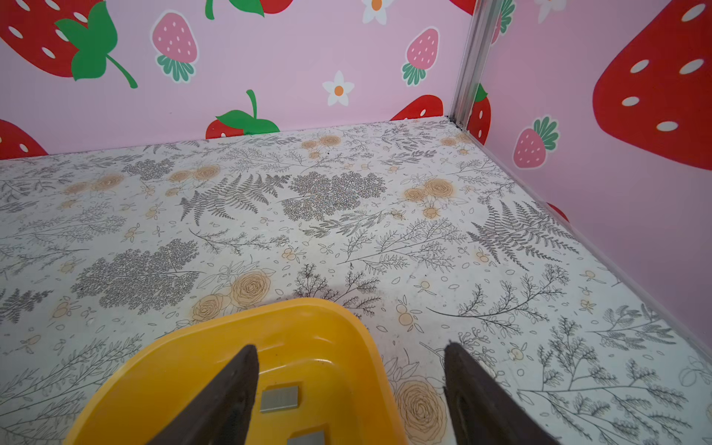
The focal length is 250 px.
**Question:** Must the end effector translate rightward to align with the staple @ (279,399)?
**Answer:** no

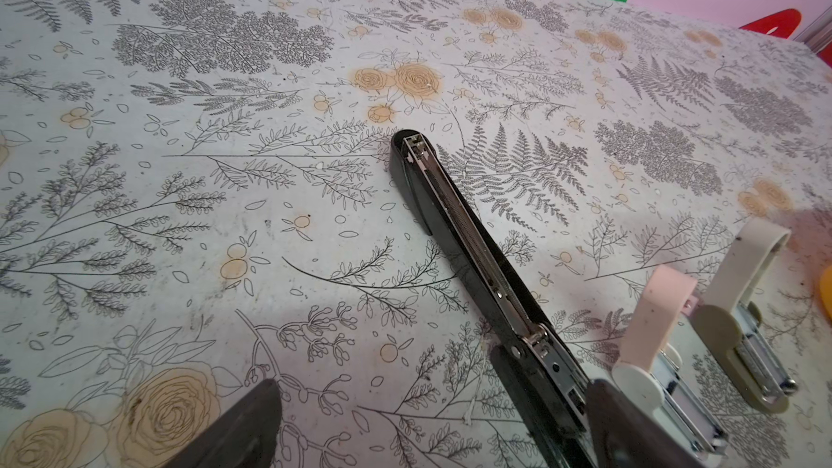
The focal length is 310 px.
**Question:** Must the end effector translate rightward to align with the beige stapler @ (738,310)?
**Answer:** yes

